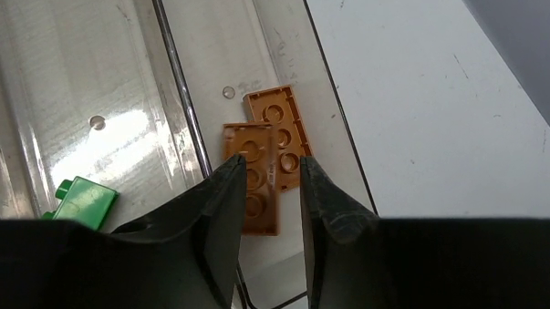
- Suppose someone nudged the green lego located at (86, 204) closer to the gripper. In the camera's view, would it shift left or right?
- right
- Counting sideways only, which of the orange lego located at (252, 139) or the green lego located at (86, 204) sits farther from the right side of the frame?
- the green lego
